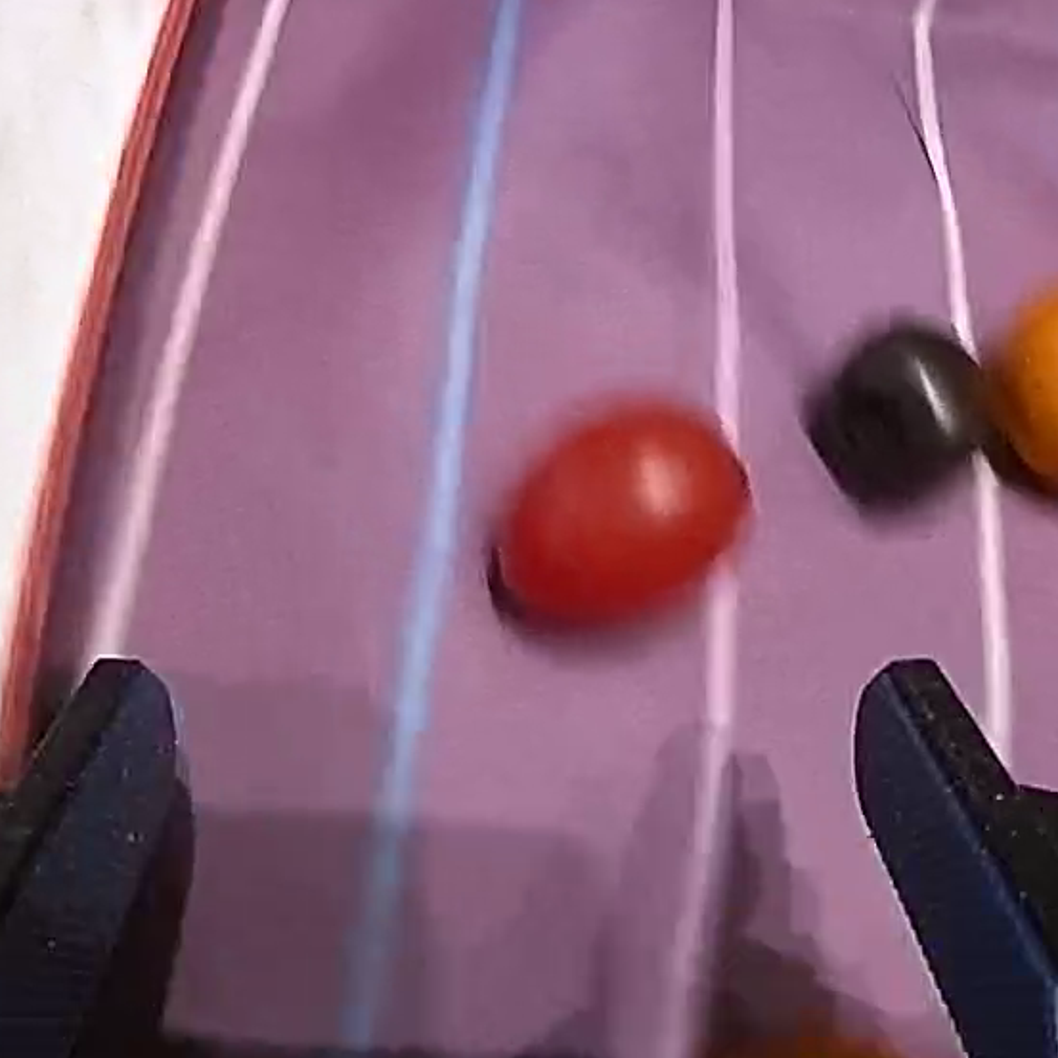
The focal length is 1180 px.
[request] How much is the width of the red tomato at 634,507? Round it.
[reply] 3cm.
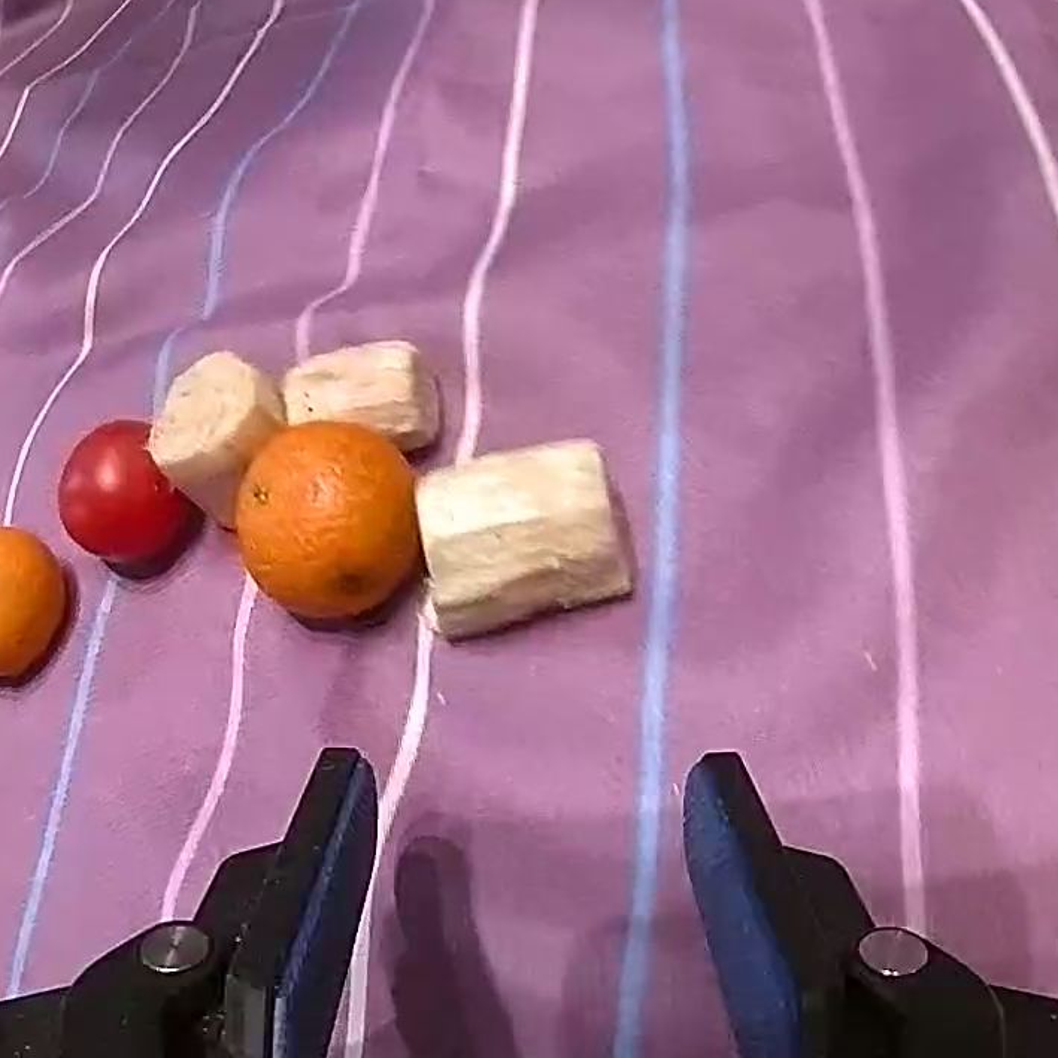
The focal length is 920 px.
[request] How much is the width of the beige chunk at 517,533? Round it.
[reply] 3cm.
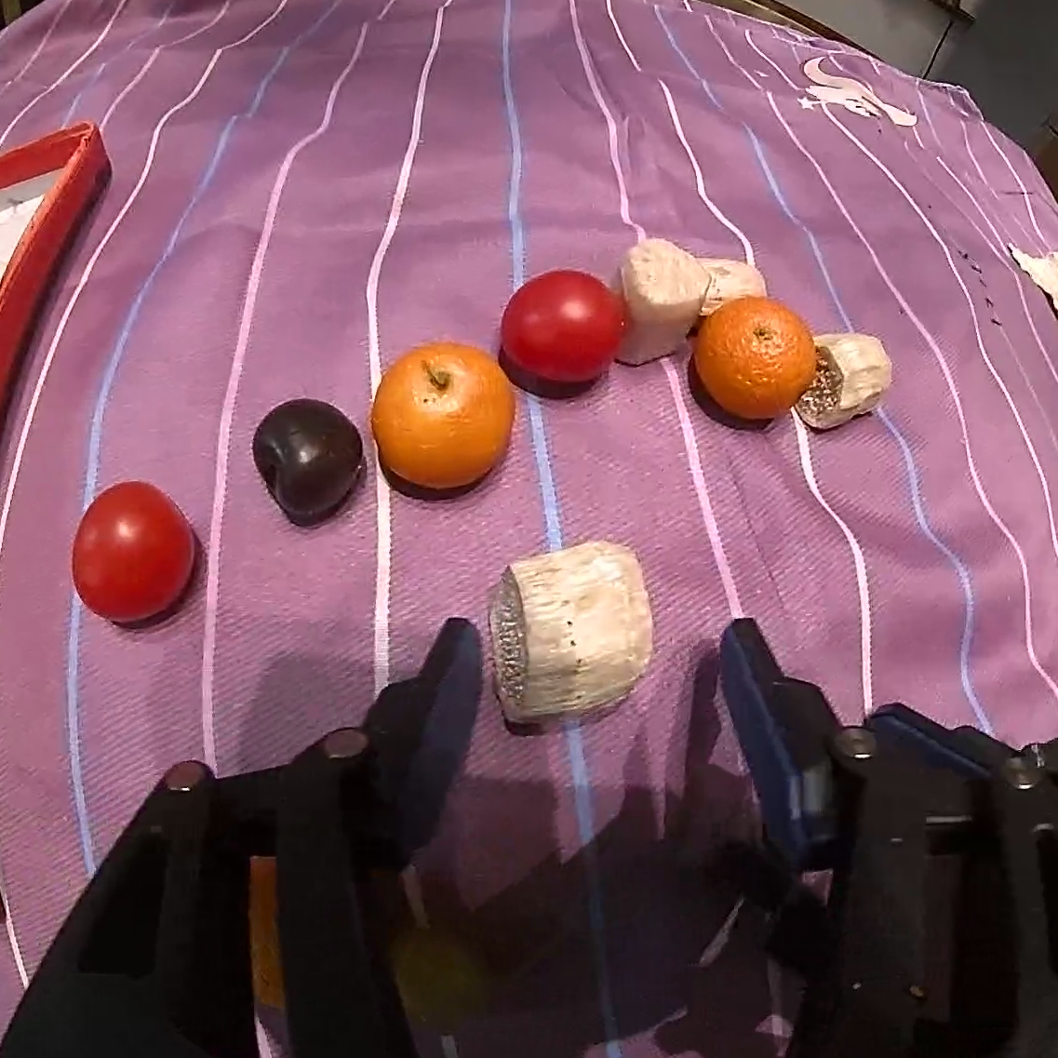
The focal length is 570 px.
[request] How much is the width of the orange at 446,404? Round it.
[reply] 3cm.
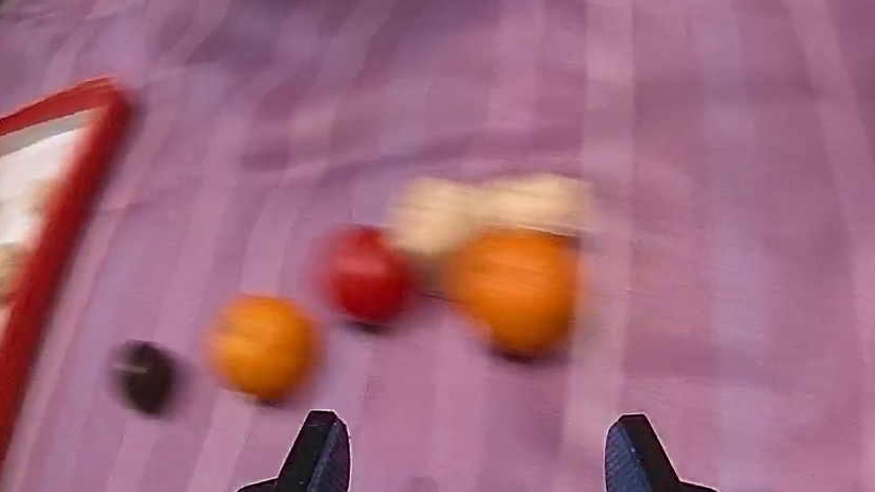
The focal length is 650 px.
[request] How much is the width of the red fruit at 373,285? Round it.
[reply] 3cm.
